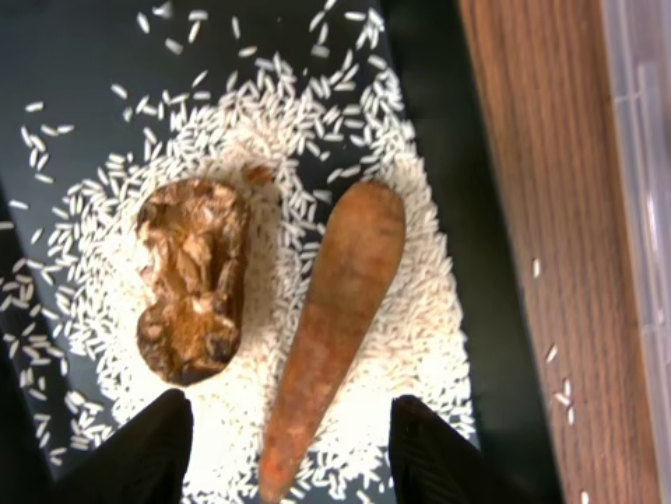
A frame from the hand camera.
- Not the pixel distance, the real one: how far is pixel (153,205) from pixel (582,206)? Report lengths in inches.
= 6.0
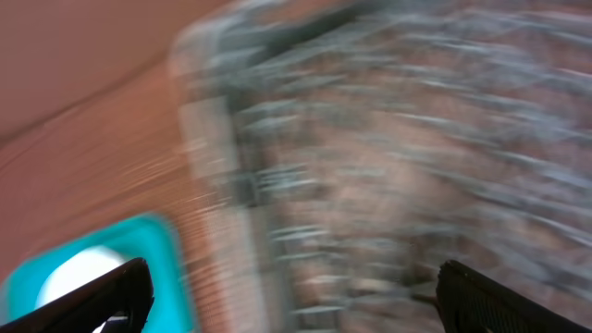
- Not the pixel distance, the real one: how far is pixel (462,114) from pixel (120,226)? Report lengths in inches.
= 16.1
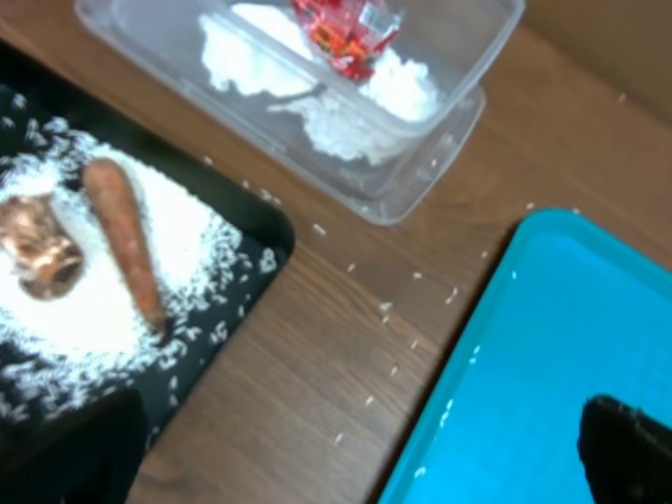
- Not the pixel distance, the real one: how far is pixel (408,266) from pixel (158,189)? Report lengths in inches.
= 7.4
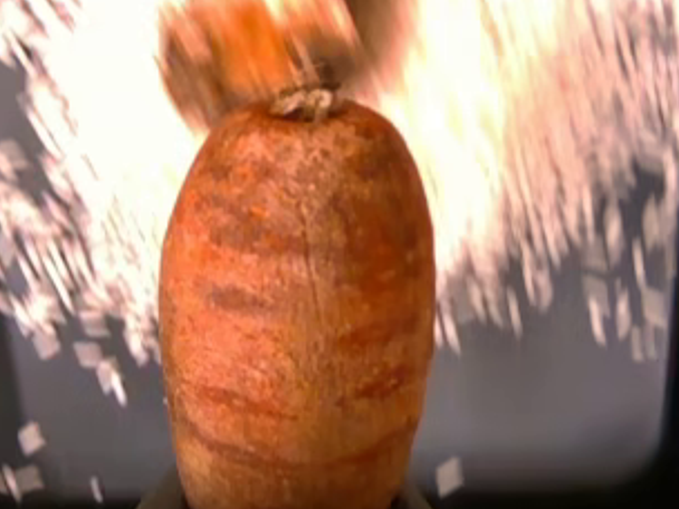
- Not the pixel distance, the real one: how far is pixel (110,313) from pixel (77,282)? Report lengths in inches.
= 0.4
